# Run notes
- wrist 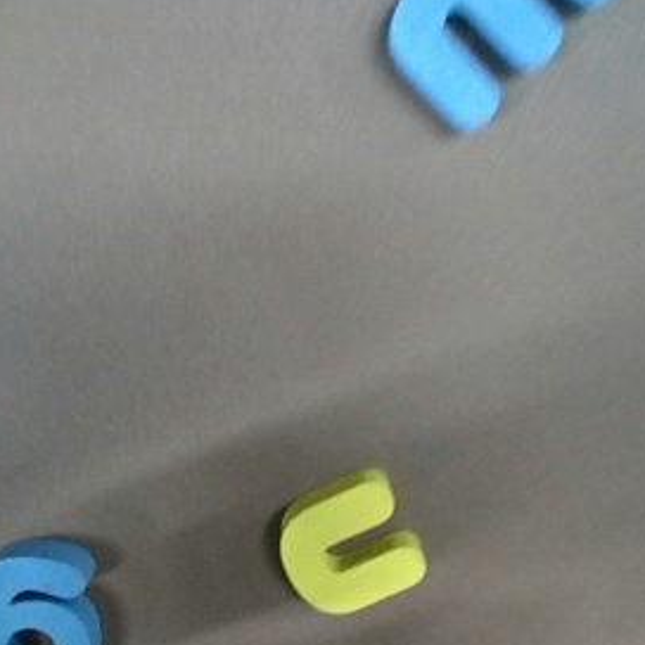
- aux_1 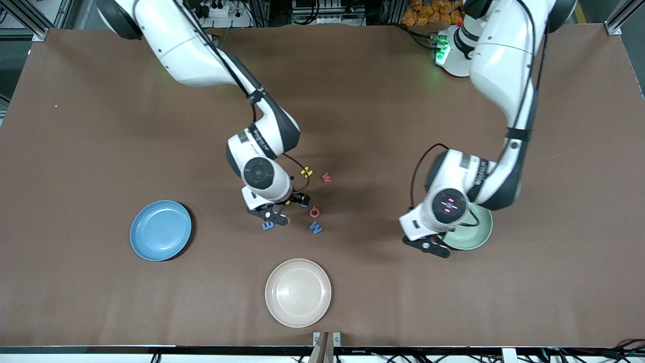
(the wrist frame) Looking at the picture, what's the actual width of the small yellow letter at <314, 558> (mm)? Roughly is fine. 22 millimeters
